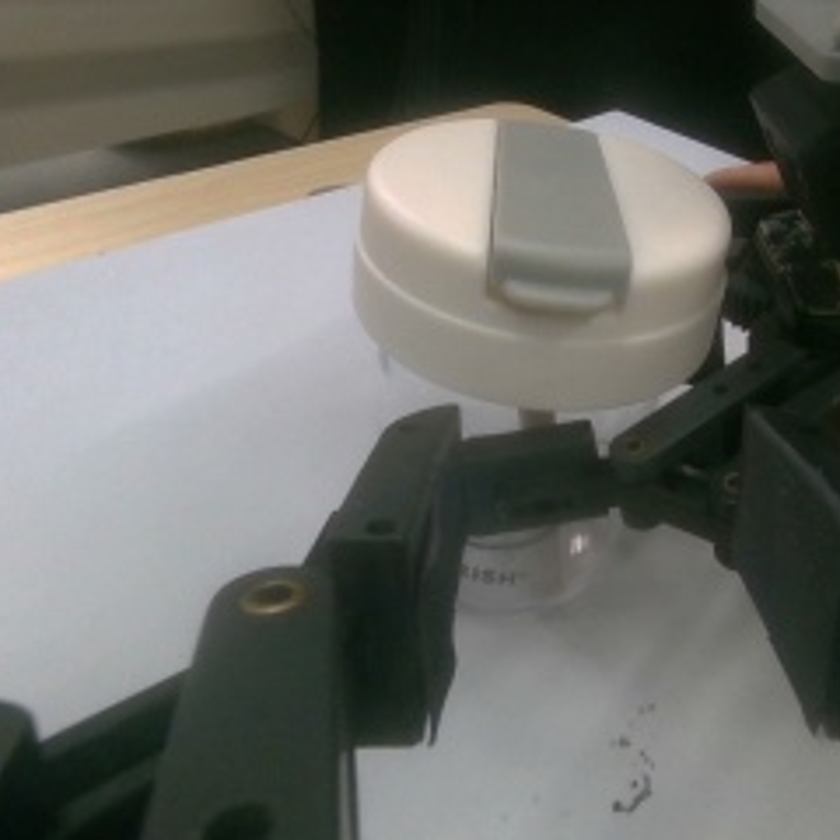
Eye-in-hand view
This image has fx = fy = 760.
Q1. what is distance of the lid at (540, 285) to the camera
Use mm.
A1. Maybe 134 mm.

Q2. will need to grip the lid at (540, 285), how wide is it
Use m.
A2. roughly 0.074 m

